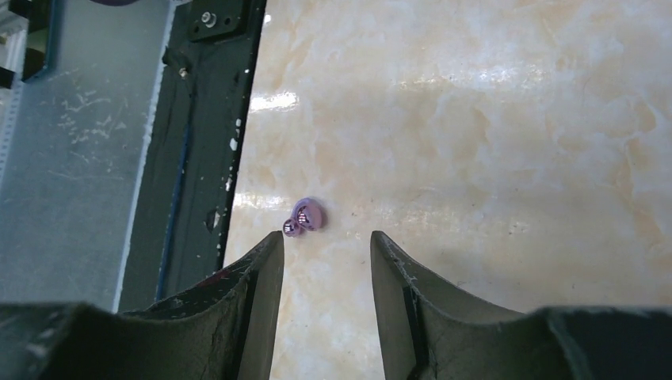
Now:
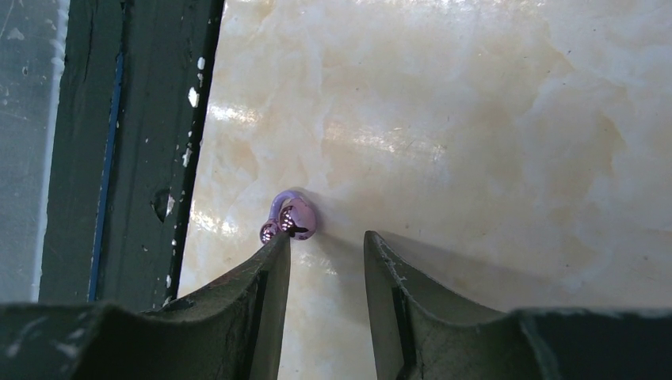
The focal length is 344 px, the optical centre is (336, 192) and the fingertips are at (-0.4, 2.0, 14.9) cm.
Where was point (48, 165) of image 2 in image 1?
[134, 207]
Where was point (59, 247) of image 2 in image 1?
[136, 266]
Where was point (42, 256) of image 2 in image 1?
[123, 276]
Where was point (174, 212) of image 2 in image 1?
[219, 224]
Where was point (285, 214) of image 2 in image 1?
[300, 213]
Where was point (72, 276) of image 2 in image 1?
[144, 286]
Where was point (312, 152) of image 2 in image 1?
[310, 165]
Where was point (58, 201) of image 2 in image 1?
[138, 231]
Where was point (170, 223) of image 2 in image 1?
[216, 232]
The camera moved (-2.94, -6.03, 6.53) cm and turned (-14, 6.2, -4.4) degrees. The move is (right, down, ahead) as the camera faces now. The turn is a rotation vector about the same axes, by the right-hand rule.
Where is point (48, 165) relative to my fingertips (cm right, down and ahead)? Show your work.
In image 1: (134, 207)
Lens distortion: small
Corrected for the turn = (134, 207) rotated by (14, -6.2, 4.4) degrees = (77, 101)
Disparity in y = 101 − 165 = -64 px
Pixels from centre = 101 − 192 = -91 px
Depth = (focal length × move down − pixels from centre × move ahead) / disparity = (344 × (-6.03) − (-91) × 6.53) / (-64) = (-2074.32 − (-594.23)) / (-64) = -1480.09 / (-64) = 23.1 cm
Right of the camera ≈ -19.6 cm
Down from the camera ≈ -1.9 cm
Offset = (right, down, depth) − fingertips = (-19.6, -1.9, 23.1) − (-0.4, 2.0, 14.9) = (-19.2, -3.9, 8.2) cm
Would the fingertips close on that exact spot? no
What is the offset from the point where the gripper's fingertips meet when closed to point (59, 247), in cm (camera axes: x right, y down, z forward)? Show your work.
In image 1: (136, 266)
Lens distortion: small
Corrected for the turn = (136, 266) rotated by (14, -6.2, 4.4) degrees = (85, 165)
Disparity in y = 165 − 247 = -82 px
Pixels from centre = 165 − 192 = -27 px
Depth = (focal length × move down − pixels from centre × move ahead) / disparity = (344 × (-6.03) − (-27) × 6.53) / (-82) = (-2074.32 − (-176.31)) / (-82) = -1898.01 / (-82) = 23.1 cm
Right of the camera ≈ -18.9 cm
Down from the camera ≈ 3.7 cm
Offset = (right, down, depth) − fingertips = (-18.9, 3.7, 23.1) − (-0.4, 2.0, 14.9) = (-18.5, 1.7, 8.2) cm
Would the fingertips close on that exact spot? no
